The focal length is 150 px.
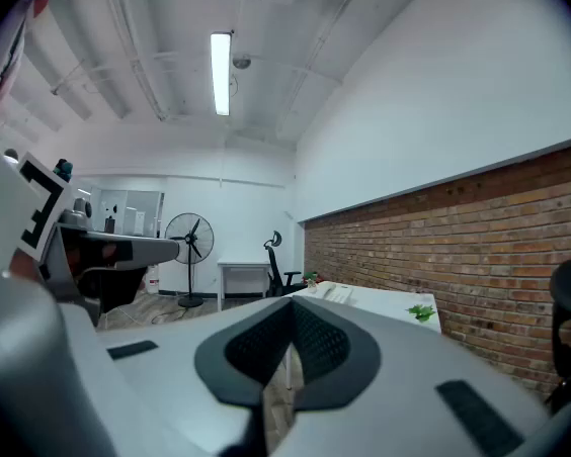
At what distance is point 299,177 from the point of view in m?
2.780

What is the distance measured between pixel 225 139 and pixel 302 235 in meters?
2.415

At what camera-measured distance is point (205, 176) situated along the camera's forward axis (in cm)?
252.5

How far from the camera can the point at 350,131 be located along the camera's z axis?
4.426 ft

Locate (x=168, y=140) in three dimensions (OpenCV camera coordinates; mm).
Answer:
(-2312, -1710, 2329)

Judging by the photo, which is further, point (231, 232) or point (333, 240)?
point (231, 232)

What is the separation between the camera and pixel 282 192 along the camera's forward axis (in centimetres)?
292.0

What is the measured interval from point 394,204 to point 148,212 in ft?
11.662

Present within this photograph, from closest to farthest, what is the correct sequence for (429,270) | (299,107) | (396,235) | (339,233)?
(429,270), (396,235), (339,233), (299,107)

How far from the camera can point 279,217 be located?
9.383 feet

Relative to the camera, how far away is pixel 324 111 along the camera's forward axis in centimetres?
186.4

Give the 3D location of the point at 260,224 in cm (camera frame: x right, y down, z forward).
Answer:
(-45.0, -6.3, 274.9)

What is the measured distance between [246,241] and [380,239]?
6.880ft

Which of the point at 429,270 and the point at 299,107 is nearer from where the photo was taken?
the point at 429,270

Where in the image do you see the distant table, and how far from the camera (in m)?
(393,301), 0.670 m

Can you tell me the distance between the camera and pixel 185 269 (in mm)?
2313

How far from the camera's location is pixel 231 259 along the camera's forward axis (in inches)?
93.43

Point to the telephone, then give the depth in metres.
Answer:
(334, 292), 0.785 metres

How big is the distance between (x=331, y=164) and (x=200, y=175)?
225.0 centimetres
